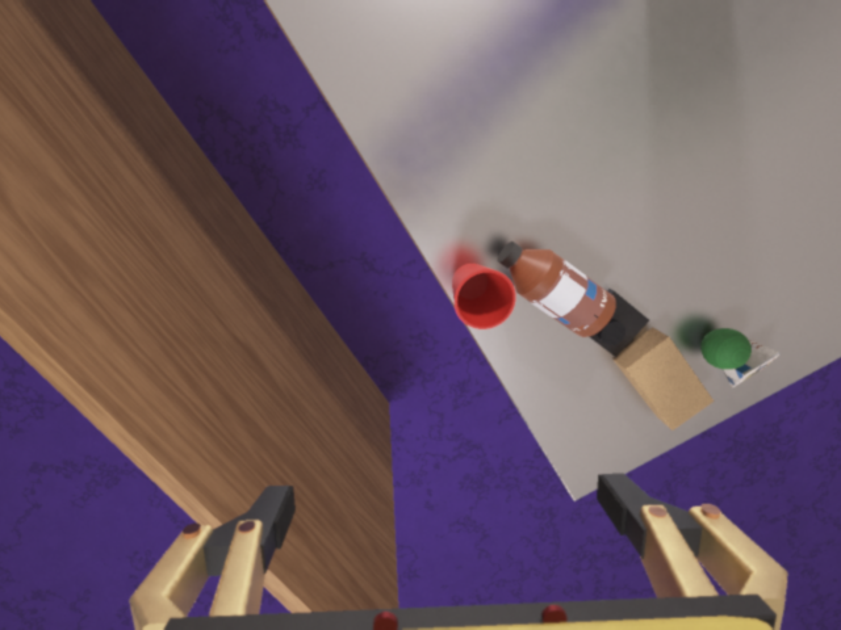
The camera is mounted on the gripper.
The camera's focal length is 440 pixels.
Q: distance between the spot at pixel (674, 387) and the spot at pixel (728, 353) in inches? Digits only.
3.1

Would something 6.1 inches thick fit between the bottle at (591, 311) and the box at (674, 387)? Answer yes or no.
No

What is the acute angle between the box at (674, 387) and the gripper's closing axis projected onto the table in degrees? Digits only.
51

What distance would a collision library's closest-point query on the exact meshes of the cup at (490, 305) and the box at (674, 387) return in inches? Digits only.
8.1

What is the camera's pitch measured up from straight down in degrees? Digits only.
19

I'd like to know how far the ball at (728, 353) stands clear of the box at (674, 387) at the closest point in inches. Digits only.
1.0

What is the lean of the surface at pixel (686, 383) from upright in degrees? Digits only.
90

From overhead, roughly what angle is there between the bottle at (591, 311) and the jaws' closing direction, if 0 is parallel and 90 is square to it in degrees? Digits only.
36

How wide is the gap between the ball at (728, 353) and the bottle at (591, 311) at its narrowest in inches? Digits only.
6.6

